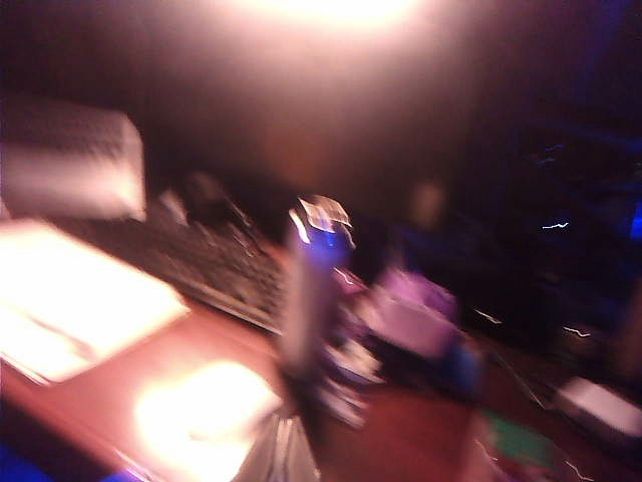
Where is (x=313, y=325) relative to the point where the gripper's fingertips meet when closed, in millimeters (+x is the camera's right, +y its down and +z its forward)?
(-10, 62, 446)

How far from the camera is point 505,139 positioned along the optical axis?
963mm

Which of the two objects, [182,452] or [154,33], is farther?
[154,33]

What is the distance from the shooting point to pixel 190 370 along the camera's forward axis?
1.793ft

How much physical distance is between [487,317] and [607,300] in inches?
8.01

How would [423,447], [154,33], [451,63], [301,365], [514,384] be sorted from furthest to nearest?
[154,33]
[451,63]
[514,384]
[301,365]
[423,447]

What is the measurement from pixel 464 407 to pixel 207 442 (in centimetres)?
31.8

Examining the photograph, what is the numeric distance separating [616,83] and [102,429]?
0.999m

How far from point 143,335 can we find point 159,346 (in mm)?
30

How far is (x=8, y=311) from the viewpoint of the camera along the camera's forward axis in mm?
579

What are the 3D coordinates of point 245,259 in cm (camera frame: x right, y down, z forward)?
(-14.6, 3.0, 78.9)

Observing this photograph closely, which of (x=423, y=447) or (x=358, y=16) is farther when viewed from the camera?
(x=358, y=16)

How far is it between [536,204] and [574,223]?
0.085 metres

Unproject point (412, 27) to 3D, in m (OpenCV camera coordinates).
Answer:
(0.131, -0.339, 0.723)

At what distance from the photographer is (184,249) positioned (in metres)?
0.804

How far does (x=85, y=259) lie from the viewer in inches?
29.09

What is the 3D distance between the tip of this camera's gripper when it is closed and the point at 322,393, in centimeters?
47.1

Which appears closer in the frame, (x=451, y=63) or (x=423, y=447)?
(x=423, y=447)

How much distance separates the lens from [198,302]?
68.3cm

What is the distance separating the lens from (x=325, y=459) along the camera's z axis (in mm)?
455

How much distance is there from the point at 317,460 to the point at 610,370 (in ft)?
1.641

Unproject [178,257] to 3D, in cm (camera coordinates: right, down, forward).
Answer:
(-25.7, 2.6, 77.2)

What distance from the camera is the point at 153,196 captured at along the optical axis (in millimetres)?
987

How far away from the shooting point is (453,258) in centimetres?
108.1

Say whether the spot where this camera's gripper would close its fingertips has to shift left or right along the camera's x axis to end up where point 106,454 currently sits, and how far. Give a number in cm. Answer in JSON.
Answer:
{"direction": "left", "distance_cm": 19.3}

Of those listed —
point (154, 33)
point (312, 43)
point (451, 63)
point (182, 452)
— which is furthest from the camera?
point (154, 33)

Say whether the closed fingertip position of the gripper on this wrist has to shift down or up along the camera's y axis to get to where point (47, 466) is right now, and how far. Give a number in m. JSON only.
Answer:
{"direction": "down", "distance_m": 0.176}
